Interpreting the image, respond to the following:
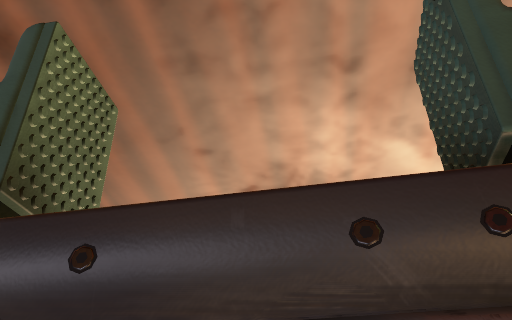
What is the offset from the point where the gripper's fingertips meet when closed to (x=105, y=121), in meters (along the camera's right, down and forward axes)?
(-0.044, 0.021, 0.010)

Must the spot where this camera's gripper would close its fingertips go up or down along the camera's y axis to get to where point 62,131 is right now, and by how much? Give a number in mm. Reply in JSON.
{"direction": "down", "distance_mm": 25}

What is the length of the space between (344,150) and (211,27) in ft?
0.347

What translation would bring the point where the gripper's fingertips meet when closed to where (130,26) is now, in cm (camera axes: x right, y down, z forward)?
(-4.5, -1.8, 4.2)

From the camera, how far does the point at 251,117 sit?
0.215 m

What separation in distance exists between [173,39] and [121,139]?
0.244 ft

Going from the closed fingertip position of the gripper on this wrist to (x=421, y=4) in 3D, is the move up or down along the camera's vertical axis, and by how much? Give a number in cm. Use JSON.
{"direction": "up", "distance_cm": 2.4}

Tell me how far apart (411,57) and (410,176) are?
0.133 metres

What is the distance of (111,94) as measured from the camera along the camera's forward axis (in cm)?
20.0

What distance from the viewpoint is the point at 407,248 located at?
0.061 metres

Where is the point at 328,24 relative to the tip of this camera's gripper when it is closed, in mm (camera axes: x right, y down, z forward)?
(30, -19, 43)

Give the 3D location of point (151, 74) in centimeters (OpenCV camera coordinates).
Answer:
(-4.5, -3.6, 19.0)

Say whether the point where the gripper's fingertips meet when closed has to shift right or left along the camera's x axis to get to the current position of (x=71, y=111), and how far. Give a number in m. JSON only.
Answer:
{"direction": "left", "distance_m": 0.047}

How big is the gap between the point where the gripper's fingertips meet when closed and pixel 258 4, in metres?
0.042

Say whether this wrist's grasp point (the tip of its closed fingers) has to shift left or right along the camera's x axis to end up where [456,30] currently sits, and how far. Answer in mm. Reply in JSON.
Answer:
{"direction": "right", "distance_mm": 44}

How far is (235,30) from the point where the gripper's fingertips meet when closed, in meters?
0.048

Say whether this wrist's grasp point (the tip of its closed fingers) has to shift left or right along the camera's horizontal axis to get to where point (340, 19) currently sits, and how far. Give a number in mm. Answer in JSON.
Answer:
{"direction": "right", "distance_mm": 34}

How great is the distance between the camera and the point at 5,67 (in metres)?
0.185

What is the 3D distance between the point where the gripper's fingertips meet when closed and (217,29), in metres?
0.048

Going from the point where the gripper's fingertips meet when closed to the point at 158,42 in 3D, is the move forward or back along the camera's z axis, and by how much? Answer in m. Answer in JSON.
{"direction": "forward", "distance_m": 0.048}
